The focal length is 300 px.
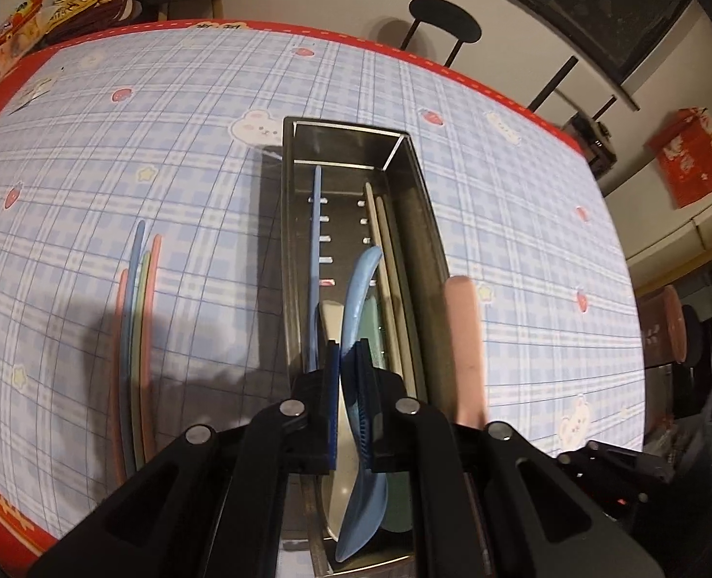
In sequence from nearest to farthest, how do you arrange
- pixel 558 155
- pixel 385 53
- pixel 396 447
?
pixel 396 447 < pixel 385 53 < pixel 558 155

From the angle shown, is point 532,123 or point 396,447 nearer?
point 396,447

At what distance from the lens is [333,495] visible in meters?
0.128

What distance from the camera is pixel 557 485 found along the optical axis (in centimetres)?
4.6

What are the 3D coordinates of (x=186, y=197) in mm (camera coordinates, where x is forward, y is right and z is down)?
(183, -122, -65)

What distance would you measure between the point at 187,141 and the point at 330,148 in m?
0.122

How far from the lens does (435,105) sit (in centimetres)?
31.0

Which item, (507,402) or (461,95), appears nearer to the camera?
(507,402)

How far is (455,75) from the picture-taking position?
0.371 m

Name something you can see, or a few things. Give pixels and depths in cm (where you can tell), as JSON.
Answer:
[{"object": "green spoon", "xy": [395, 504]}, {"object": "long steel utensil tray", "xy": [419, 184], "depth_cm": 19.3}, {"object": "blue chopstick", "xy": [316, 238], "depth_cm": 19.8}, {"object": "blue spoon", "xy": [359, 296], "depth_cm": 12.6}, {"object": "black stool", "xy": [445, 19]}]

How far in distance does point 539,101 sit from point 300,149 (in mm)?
1421

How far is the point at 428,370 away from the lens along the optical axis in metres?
0.183

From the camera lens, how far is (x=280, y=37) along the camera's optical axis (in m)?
0.288

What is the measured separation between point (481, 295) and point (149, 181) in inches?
10.95

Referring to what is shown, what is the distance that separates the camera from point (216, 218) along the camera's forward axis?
0.185 meters

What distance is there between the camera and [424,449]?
6.4 cm

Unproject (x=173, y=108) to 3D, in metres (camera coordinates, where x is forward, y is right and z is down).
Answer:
(0.204, -0.172, -0.170)

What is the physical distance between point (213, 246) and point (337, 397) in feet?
0.456
